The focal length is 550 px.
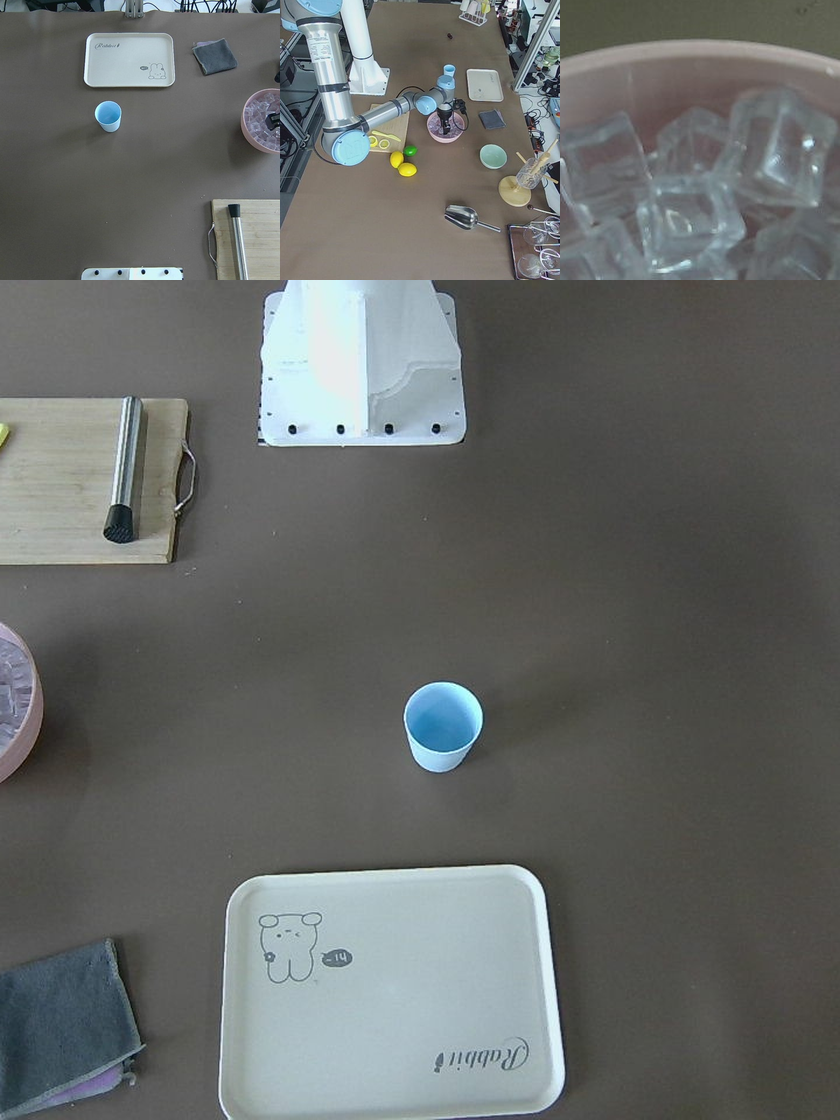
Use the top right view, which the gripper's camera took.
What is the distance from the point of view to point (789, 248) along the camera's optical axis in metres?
0.153

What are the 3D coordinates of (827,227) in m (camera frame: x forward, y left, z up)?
(0.151, -0.035, -0.024)

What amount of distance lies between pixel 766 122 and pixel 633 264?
5.4cm

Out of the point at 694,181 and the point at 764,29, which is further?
the point at 764,29

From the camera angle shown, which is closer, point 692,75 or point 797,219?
point 692,75

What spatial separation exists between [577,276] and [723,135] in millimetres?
55

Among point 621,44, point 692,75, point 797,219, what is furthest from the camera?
point 621,44

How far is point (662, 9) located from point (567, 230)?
0.108 m

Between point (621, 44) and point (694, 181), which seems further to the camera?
point (621, 44)

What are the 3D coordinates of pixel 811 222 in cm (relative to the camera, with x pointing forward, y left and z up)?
(15.1, -3.1, -2.3)

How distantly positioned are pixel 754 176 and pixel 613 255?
46mm

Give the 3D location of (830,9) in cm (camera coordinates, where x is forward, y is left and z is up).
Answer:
(22.3, -5.2, 5.2)

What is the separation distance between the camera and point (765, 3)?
222 mm

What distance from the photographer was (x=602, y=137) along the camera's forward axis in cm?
15.0

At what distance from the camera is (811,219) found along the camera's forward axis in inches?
5.90

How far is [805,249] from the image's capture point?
153 millimetres

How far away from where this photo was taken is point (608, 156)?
0.494 ft

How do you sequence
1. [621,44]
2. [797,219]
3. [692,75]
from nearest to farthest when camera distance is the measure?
[692,75] → [797,219] → [621,44]

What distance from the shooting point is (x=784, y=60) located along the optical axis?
120mm

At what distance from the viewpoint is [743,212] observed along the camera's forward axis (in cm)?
15.0

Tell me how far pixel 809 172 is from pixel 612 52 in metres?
0.056

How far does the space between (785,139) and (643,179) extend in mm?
40

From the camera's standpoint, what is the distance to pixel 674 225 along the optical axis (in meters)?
0.147
